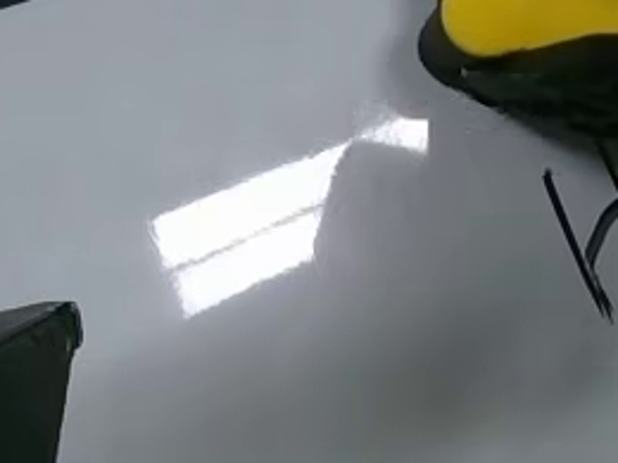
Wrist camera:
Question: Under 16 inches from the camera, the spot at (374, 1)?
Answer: yes

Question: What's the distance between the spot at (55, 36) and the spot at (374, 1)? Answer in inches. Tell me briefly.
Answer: approx 2.6 inches

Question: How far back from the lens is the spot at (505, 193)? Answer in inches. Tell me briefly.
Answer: Somewhere near 7.5 inches.

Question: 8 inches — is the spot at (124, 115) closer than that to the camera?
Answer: yes

